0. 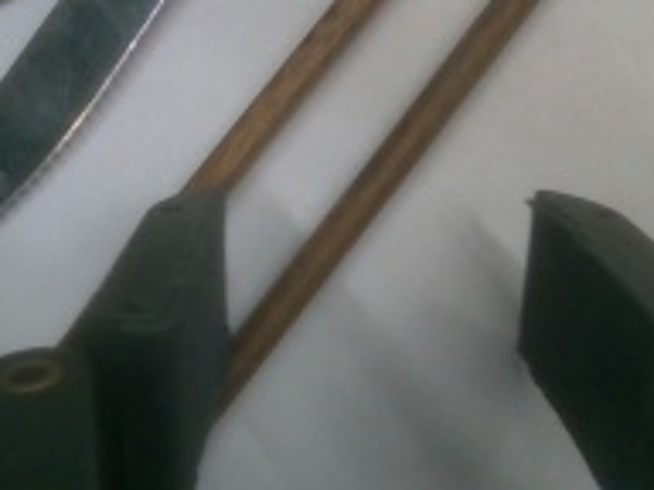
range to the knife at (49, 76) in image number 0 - 12 centimetres
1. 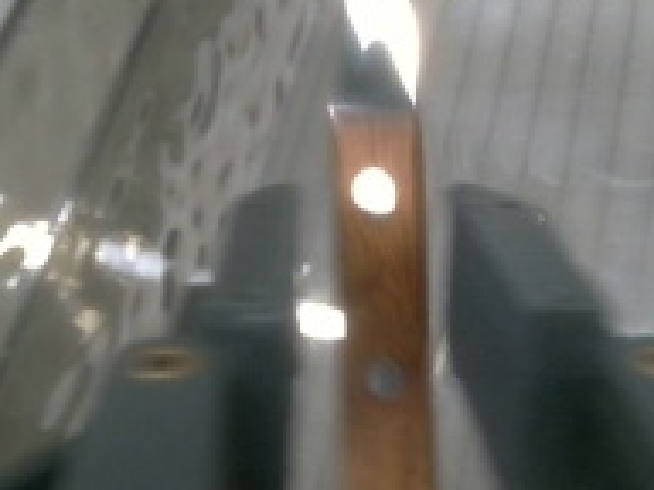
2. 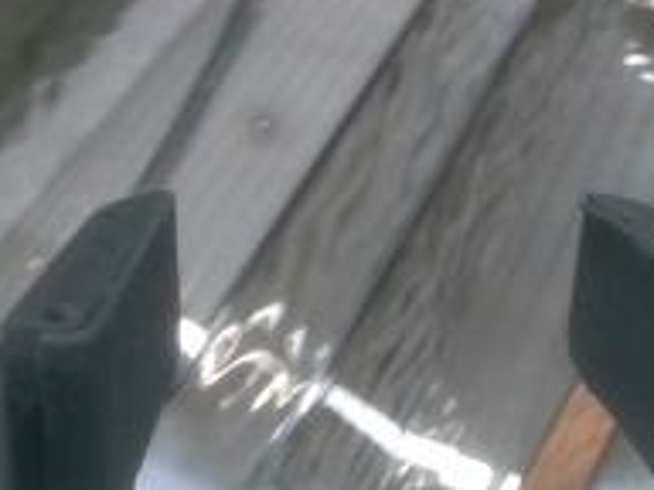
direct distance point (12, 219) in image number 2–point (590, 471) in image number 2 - 23 centimetres
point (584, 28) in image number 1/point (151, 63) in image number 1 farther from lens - point (584, 28) in image number 1
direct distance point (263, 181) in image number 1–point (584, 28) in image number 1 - 10 centimetres
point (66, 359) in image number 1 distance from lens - 12 centimetres
